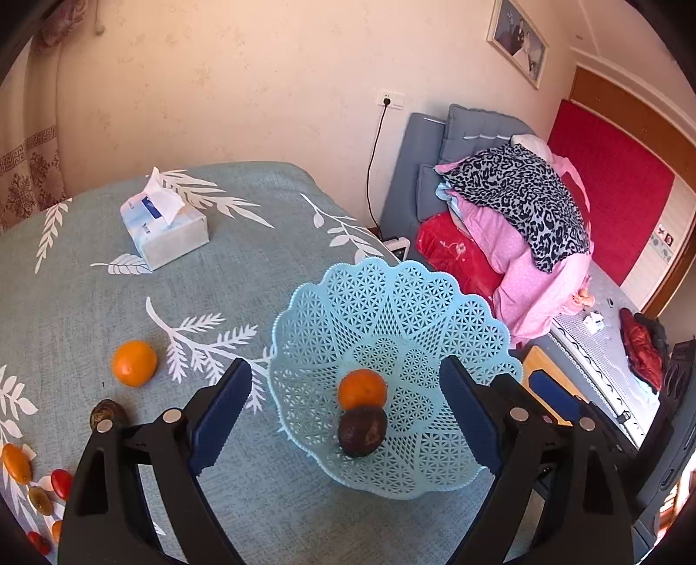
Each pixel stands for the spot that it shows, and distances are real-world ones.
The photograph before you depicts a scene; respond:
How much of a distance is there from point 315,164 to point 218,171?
2.841 feet

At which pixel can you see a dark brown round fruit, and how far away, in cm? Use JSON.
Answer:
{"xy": [362, 430], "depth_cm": 16.2}

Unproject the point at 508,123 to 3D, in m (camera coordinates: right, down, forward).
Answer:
(1.135, -1.138, 1.341)

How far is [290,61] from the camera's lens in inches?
30.29

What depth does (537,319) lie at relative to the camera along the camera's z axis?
0.93 m

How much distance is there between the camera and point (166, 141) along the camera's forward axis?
2.421 ft

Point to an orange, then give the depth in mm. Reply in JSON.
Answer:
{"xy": [362, 388], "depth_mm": 190}

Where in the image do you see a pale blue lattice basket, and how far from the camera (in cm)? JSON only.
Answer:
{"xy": [392, 304], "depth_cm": 27.2}

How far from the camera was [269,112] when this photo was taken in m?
0.90

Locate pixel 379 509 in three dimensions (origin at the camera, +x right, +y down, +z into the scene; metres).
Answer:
(0.026, 0.168, 0.149)

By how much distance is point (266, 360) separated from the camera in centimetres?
22.7

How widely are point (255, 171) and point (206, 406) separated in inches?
18.22

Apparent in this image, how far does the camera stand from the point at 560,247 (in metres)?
0.83

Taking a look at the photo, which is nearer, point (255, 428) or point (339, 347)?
point (255, 428)

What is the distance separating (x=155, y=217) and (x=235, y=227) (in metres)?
0.12

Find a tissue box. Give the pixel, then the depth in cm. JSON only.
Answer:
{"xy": [165, 230], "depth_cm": 24.8}

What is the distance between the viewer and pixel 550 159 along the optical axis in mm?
1485

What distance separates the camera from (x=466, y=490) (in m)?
0.16

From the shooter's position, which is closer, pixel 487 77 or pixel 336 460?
pixel 336 460

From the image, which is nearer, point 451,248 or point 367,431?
point 367,431

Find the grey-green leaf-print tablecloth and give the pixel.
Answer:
(87,304)

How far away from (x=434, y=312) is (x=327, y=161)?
116.3 centimetres
